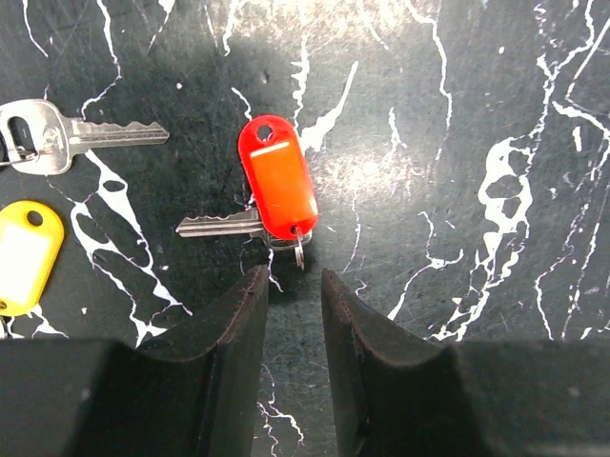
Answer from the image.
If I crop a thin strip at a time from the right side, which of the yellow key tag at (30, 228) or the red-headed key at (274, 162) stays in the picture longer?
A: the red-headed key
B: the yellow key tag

B

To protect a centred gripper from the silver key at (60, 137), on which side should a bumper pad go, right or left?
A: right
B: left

B

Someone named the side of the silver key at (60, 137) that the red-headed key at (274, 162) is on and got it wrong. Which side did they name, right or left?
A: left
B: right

A

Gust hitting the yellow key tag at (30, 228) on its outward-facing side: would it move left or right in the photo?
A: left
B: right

B

